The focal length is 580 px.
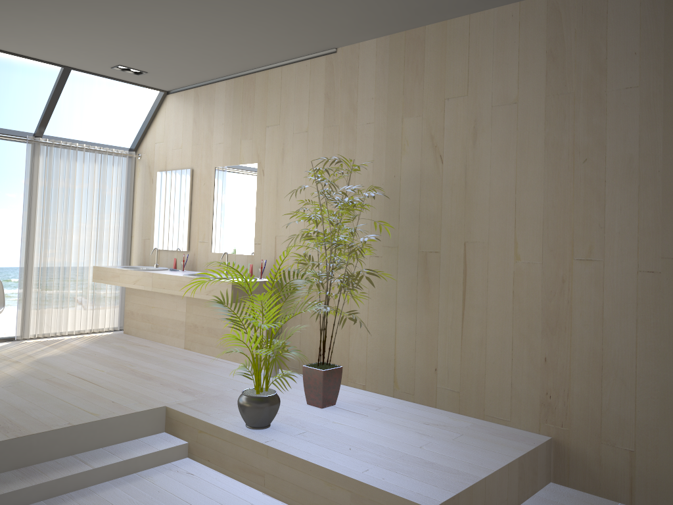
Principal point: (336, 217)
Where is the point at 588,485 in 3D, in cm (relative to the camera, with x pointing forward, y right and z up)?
(337, 146, -155)

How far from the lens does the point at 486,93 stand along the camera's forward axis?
3941 millimetres

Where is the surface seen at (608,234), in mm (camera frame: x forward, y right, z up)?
(3377, 1581, -98)

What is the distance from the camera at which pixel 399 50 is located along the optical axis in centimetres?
444

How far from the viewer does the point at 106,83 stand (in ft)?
53.0

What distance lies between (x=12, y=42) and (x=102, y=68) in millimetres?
862

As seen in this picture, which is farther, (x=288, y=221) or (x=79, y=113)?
(x=79, y=113)

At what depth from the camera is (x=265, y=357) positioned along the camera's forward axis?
10.9 ft

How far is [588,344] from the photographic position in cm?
342

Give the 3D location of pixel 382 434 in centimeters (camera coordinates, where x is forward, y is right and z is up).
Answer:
(346, 27, -129)

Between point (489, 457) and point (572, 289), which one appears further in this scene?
point (572, 289)

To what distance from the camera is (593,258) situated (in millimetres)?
3424

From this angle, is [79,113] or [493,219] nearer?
[493,219]

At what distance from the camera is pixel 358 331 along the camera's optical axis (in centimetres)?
456

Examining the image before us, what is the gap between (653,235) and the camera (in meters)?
3.22

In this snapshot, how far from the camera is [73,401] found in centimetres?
391

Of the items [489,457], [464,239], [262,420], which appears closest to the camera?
[489,457]

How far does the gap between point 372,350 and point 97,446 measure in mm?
1994

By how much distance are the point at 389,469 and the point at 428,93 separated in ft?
8.45

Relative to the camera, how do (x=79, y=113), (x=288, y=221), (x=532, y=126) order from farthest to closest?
1. (x=79, y=113)
2. (x=288, y=221)
3. (x=532, y=126)

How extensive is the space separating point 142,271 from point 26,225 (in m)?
1.33

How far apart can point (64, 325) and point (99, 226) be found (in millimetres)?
1126

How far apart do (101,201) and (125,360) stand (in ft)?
6.90
